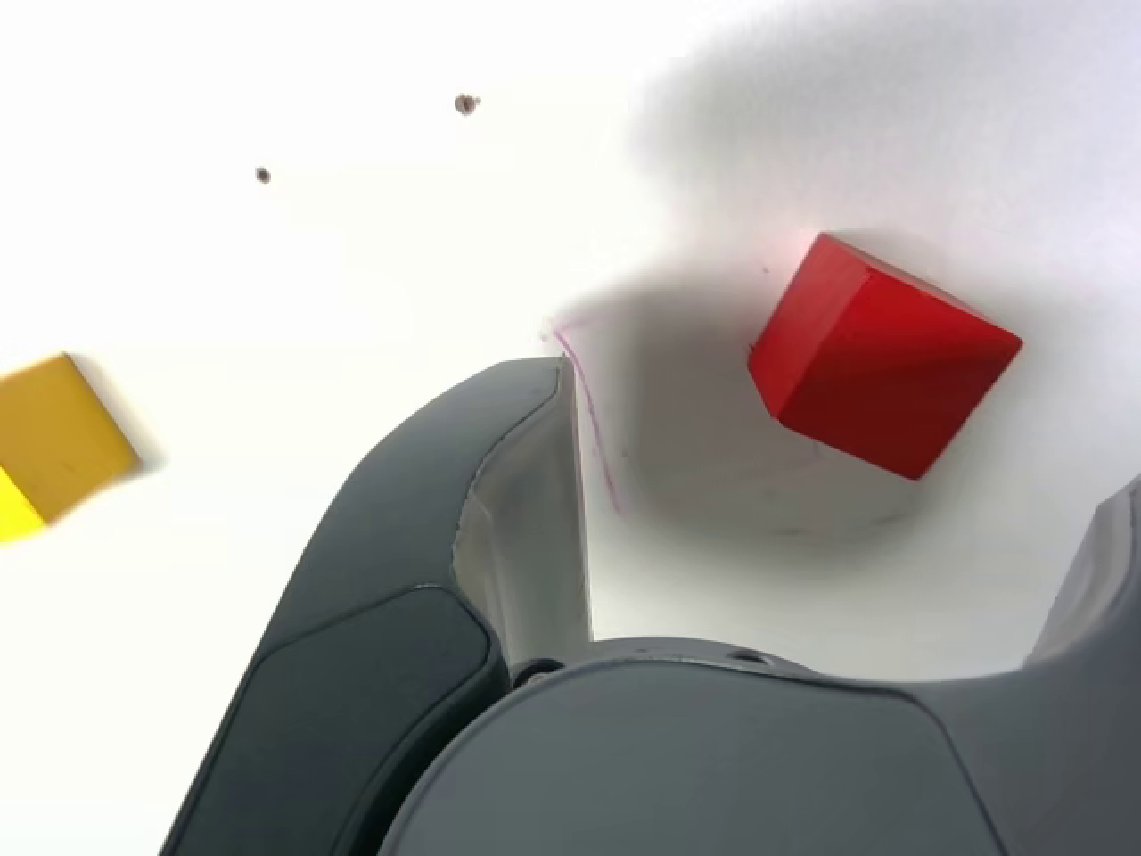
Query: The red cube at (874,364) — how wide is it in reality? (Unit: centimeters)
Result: 5.2
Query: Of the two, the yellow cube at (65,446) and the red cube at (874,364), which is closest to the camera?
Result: red cube
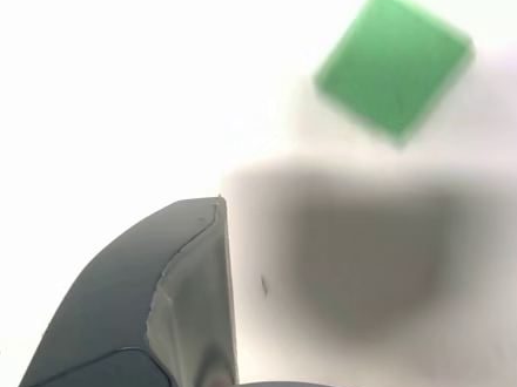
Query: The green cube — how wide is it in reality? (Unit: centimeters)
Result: 3.9
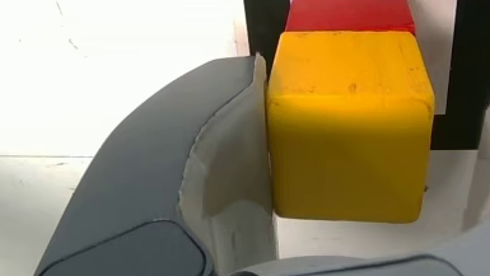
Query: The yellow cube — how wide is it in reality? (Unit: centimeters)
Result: 3.8
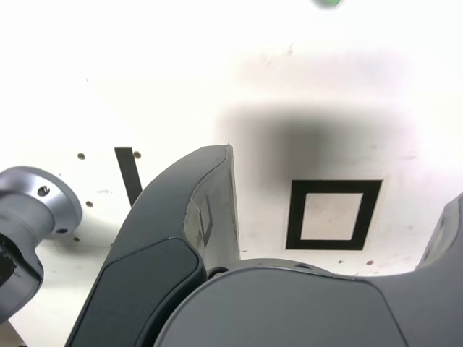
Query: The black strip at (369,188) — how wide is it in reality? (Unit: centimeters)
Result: 9.5
